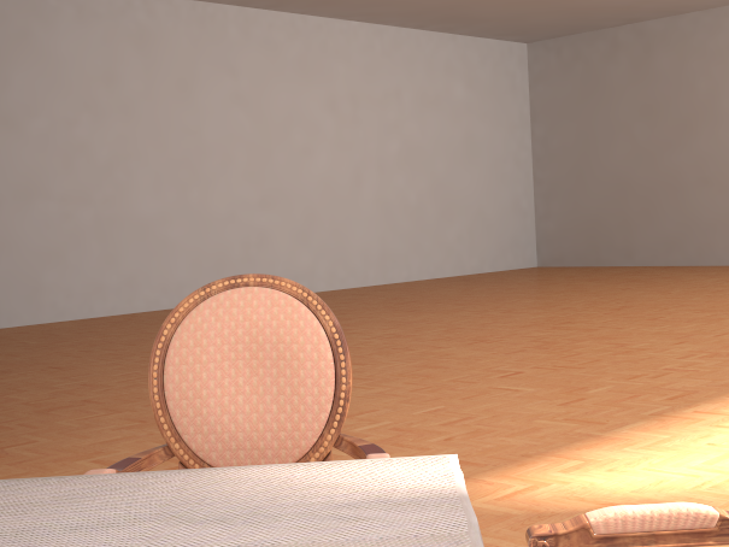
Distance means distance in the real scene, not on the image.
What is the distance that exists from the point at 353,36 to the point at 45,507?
15.2m

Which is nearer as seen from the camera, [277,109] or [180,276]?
[180,276]

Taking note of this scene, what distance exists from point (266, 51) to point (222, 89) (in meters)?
0.98

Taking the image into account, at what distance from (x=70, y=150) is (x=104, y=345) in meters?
3.88

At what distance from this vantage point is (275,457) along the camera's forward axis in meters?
2.03

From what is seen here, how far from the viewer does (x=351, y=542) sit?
1.16m

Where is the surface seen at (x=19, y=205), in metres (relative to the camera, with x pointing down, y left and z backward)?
(-0.78, 3.96, -12.48)

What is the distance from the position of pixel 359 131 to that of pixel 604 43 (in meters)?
4.74

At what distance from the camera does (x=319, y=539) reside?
3.87 ft

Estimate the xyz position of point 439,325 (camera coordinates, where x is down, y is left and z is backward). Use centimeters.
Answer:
(49, -69, -989)

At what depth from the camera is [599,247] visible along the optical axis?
59.6 feet

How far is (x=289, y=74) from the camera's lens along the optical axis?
1522cm

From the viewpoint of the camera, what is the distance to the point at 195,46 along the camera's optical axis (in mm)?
14130

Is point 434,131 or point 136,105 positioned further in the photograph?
point 434,131

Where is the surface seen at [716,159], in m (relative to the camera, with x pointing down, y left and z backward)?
(-1.78, -5.50, -16.45)

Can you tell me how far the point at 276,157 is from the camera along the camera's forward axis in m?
15.1

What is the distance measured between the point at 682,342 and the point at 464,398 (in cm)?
252

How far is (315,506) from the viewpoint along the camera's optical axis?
1.32 m

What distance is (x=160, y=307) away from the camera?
13.8 meters

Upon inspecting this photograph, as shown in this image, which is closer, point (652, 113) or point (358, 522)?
point (358, 522)

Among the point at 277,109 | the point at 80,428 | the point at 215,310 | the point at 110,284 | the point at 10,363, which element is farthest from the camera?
the point at 277,109

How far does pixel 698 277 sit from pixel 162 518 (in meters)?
13.8

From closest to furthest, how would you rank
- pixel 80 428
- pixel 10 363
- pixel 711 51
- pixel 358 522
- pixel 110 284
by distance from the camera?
pixel 358 522
pixel 80 428
pixel 10 363
pixel 110 284
pixel 711 51
